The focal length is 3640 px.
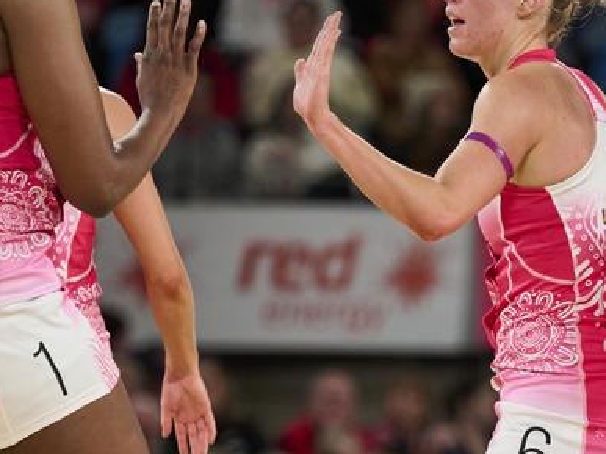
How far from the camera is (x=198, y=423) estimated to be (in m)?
8.93

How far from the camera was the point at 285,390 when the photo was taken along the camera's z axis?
2002 cm

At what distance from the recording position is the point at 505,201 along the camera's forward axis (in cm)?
828

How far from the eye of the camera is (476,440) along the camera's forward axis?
1804 cm

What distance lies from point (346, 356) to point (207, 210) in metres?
1.12

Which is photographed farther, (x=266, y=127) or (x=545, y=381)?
(x=266, y=127)

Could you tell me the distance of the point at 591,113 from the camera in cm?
836

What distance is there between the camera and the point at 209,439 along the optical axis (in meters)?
8.99

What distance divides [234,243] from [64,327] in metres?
12.9

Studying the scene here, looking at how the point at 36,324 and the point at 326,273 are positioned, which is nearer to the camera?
the point at 36,324

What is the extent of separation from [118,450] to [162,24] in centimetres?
90

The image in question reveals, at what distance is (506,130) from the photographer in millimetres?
8047

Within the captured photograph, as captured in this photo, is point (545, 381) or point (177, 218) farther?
point (177, 218)

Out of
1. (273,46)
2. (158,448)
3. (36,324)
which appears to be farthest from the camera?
(273,46)

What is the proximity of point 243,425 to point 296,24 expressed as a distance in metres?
3.91

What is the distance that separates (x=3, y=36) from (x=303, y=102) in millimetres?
1153

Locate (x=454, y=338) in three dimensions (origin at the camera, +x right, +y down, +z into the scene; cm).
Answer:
(81, 59, 1930)

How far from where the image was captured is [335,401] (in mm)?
18593

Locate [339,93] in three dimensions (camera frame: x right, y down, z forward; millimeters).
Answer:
(204, -757, 20568)

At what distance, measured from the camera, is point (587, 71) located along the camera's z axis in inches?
847

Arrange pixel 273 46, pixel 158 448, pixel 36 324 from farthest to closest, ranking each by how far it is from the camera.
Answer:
pixel 273 46 > pixel 158 448 > pixel 36 324

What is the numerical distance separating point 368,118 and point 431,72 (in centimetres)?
63

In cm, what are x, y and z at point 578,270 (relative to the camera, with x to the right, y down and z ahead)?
(62, 10, 816)
